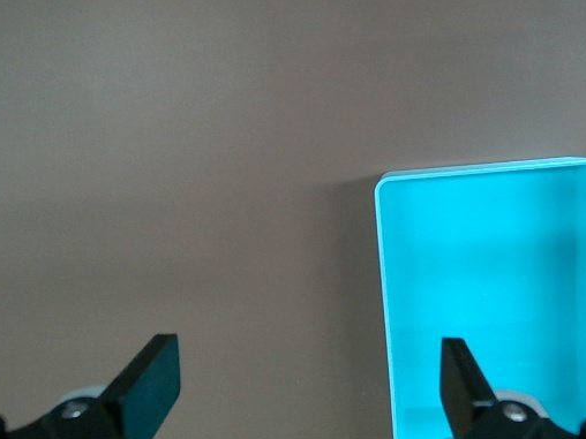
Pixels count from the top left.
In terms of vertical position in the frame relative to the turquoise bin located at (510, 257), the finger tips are further down.
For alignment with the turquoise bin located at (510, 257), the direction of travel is right.
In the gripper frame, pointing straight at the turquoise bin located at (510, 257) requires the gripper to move down.
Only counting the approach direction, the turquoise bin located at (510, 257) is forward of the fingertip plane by 34.3 centimeters.
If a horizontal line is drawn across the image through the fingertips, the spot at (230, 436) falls below it.
